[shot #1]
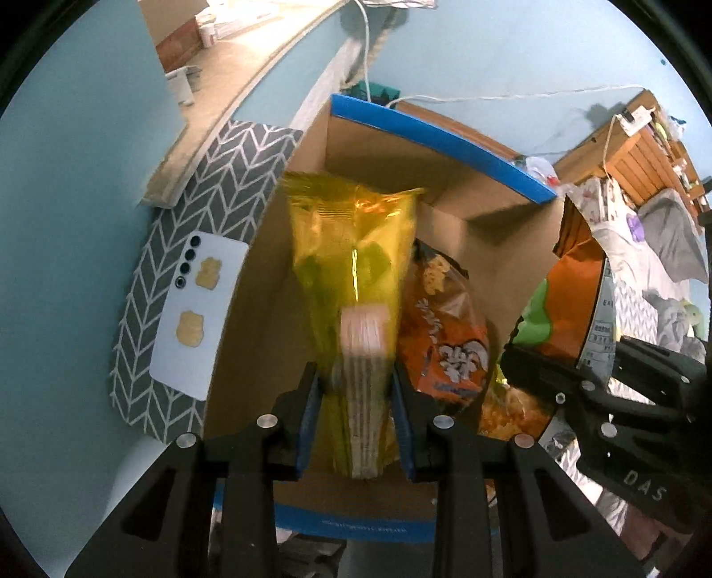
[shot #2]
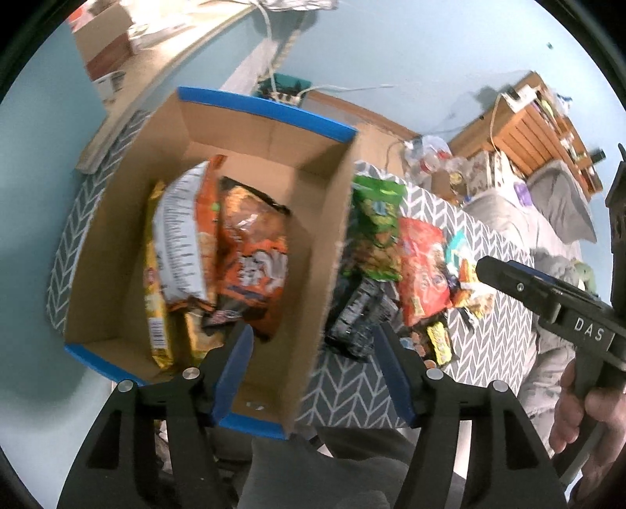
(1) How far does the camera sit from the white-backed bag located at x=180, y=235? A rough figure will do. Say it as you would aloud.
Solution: nineteen centimetres
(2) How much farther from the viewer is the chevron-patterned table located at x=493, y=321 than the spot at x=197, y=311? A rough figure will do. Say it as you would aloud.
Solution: thirteen centimetres
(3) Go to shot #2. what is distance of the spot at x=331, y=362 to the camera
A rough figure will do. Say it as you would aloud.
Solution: twenty-eight centimetres
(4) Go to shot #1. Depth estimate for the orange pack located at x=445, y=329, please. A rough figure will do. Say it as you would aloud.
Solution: twenty centimetres
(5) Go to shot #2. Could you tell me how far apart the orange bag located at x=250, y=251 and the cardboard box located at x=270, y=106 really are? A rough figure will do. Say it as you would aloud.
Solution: fifteen centimetres
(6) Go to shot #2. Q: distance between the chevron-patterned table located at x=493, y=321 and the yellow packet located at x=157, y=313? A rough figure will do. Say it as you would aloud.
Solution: fifty-four centimetres
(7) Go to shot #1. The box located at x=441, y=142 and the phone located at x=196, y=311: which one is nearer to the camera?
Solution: the box
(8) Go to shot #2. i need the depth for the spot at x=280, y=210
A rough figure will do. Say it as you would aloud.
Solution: twenty-seven centimetres
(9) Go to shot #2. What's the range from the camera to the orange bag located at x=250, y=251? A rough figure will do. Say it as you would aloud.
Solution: twenty-one centimetres
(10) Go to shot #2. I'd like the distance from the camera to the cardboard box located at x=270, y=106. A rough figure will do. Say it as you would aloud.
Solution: twenty-one centimetres
